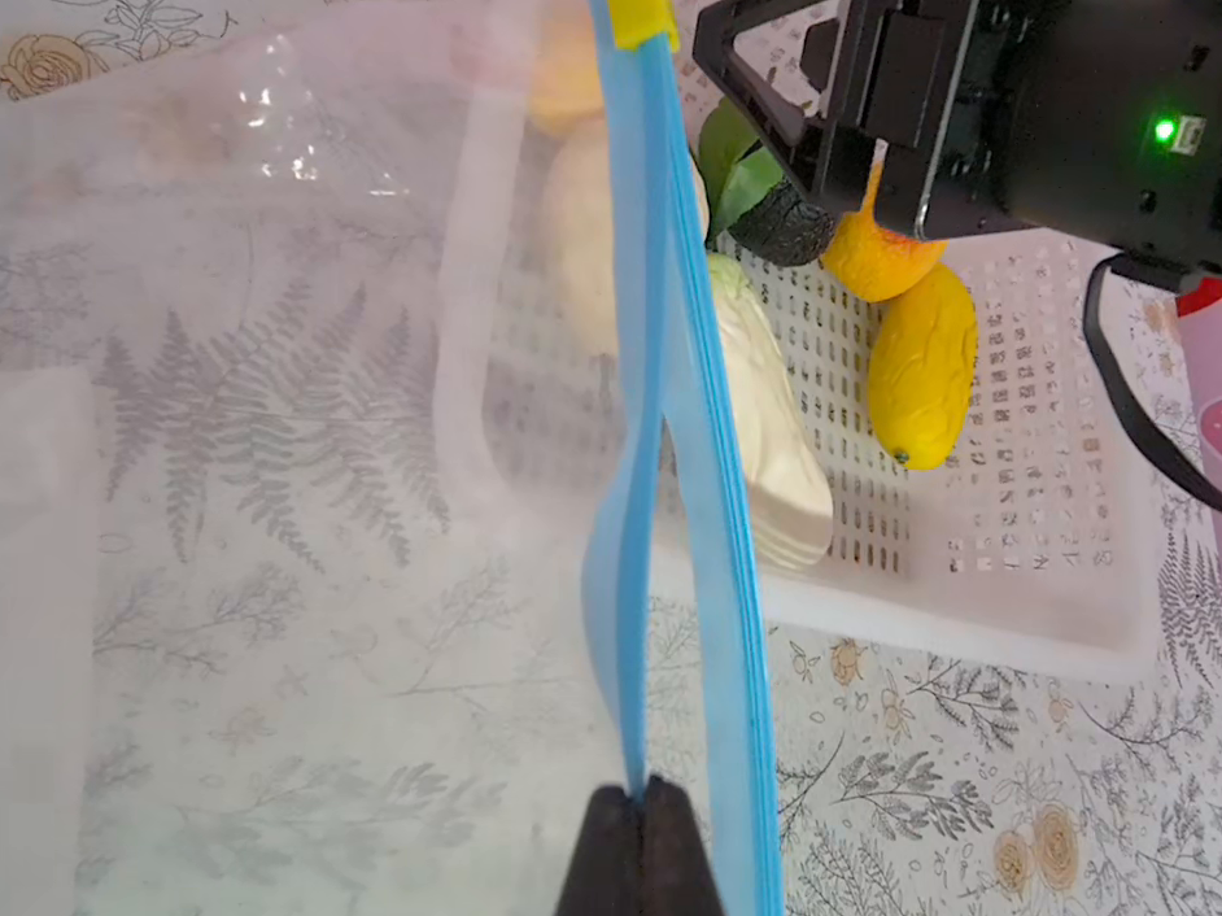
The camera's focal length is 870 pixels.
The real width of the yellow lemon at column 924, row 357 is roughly 2.0 in.
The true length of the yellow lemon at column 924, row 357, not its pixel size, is 4.2 in.
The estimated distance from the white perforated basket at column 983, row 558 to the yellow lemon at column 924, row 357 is 4.1 in.
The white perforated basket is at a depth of 17.9 in.
